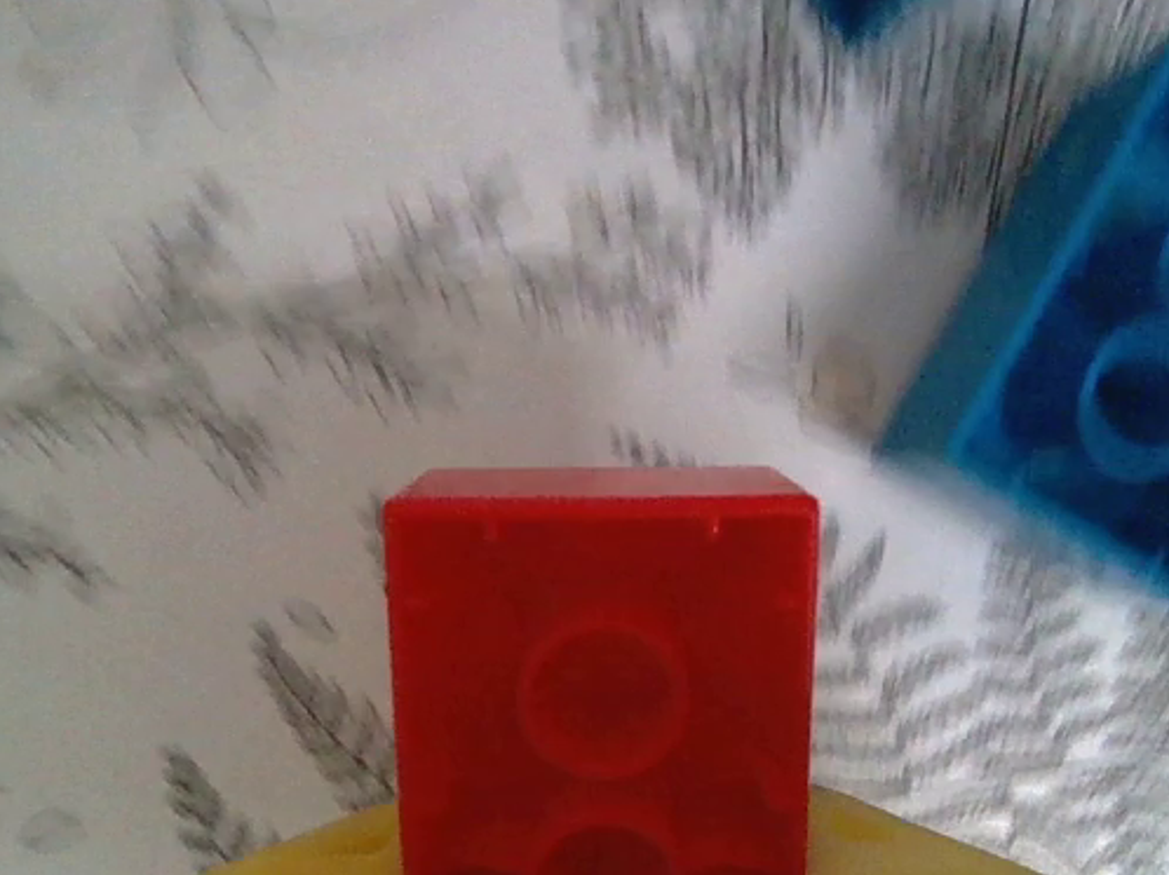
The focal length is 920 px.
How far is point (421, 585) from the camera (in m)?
0.06
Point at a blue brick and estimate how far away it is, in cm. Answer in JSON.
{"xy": [1127, 376], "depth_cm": 9.1}
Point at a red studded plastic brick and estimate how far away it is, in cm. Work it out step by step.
Pixel: (599, 627)
Endpoints: (400, 768), (808, 768)
Size in the image = 808 - 400 = 408 px
Physical size ≈ 2.9 cm
Distance from the camera = focal length · physical size / size in the image = 920 · 2.9 / 408 = 6.5 cm
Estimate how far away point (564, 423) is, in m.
0.11
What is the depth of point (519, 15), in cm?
10.4
